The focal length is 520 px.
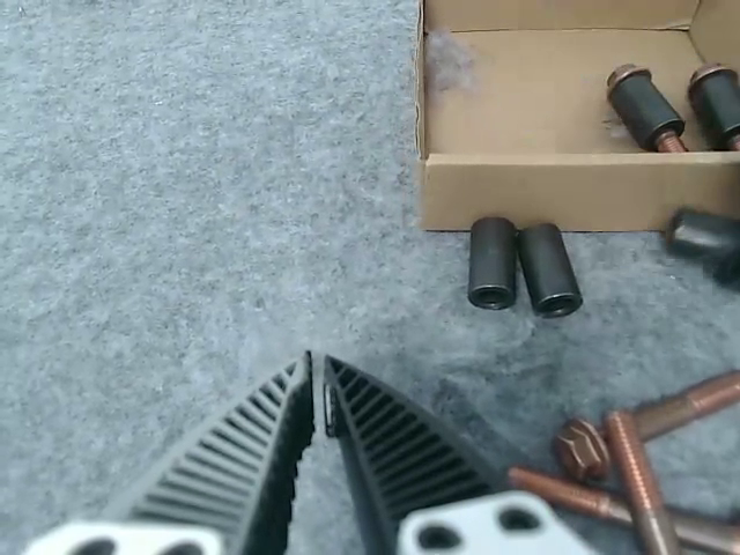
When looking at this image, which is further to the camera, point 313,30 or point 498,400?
point 313,30

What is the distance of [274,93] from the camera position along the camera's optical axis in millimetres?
260

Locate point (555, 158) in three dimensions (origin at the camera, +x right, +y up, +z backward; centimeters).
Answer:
(6.4, 4.2, -17.7)

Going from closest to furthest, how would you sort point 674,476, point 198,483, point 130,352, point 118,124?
point 198,483, point 674,476, point 130,352, point 118,124

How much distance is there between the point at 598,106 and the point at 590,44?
0.128ft

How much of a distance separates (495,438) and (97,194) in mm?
201

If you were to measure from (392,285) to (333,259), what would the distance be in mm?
27

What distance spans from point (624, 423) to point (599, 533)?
34 mm

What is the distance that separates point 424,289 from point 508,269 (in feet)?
0.10

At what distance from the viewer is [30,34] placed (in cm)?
31.0

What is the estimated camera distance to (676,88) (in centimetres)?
23.4

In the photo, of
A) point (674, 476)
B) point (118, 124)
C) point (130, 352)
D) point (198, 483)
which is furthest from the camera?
point (118, 124)

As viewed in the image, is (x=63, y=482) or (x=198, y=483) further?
(x=63, y=482)

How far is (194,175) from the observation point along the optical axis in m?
0.24

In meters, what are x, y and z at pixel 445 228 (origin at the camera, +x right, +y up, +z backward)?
(0.031, 0.021, -0.207)

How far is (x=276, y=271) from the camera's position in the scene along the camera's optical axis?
0.21 m

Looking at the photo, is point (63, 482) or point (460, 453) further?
point (63, 482)

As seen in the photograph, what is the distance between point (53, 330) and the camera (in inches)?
8.13

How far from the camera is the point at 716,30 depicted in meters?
0.24

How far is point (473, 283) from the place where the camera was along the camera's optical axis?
186 mm

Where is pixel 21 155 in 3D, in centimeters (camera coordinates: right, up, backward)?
(-17.1, 6.2, -25.8)

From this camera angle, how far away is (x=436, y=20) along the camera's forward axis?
26.0 centimetres

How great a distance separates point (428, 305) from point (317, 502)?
0.08 metres
